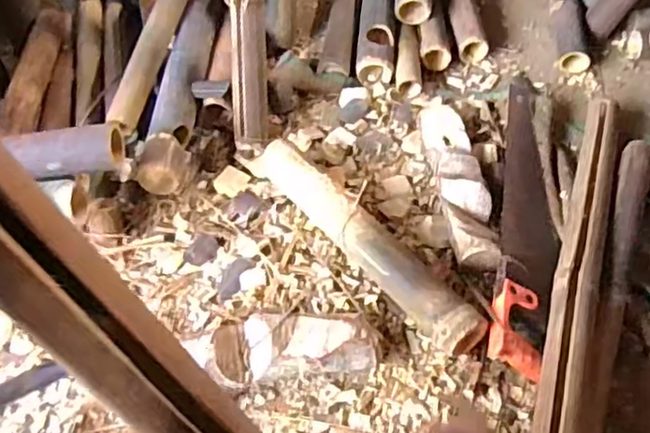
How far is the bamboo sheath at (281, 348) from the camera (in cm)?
80.7
